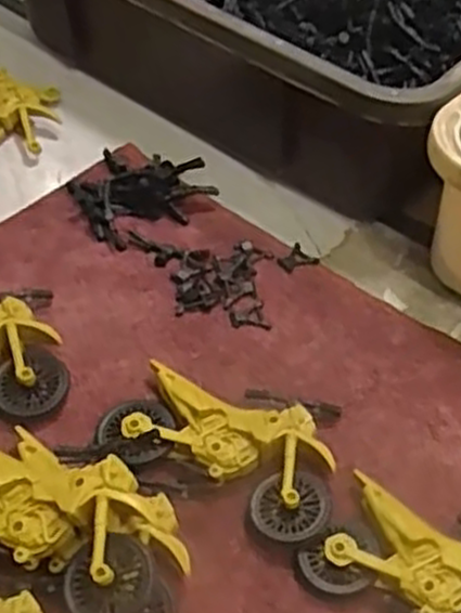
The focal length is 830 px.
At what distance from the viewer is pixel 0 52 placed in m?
0.62

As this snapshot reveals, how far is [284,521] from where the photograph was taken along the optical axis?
0.37 meters

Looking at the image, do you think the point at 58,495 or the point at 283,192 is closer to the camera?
the point at 58,495

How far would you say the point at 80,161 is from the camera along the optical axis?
21.17 inches

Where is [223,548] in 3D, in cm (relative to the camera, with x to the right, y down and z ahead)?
(-0.3, 11.0, 37.1)

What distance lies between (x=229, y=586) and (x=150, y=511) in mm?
49

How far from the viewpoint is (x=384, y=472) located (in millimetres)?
400

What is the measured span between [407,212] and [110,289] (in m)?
0.19

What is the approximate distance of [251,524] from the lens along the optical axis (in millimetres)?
377

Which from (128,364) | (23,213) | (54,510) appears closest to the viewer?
(54,510)

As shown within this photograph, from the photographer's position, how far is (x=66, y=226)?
0.50m

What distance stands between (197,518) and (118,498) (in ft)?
0.17

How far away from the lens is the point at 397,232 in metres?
0.51

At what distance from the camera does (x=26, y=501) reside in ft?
1.15

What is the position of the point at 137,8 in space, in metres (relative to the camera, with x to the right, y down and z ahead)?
(-0.055, -0.178, 0.516)

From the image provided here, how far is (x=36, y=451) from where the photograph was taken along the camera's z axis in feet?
1.27

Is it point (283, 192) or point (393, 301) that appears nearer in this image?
point (393, 301)

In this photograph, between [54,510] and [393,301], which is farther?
[393,301]

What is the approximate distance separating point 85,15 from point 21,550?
368mm

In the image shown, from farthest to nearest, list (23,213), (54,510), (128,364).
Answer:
(23,213), (128,364), (54,510)

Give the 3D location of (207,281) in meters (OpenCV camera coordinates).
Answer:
(-0.012, -0.014, 0.469)

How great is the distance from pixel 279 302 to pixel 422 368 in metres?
0.09

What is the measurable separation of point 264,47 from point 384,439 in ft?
0.72
